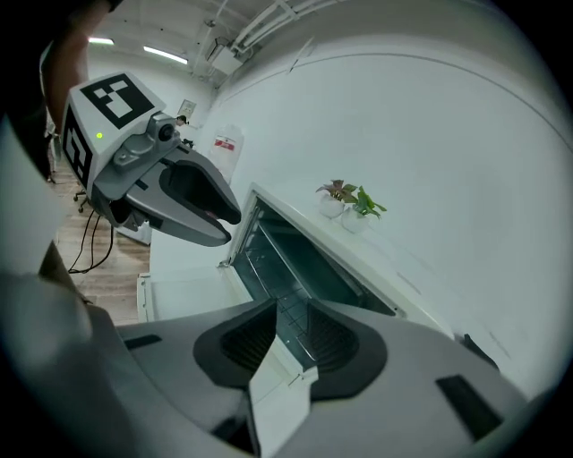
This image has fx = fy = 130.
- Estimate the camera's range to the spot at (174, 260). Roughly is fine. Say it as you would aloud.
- twelve inches
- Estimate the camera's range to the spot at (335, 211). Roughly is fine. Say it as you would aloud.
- eleven inches
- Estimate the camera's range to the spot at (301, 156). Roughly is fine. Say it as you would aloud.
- twenty-nine inches
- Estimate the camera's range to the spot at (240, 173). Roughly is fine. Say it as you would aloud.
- forty-six inches
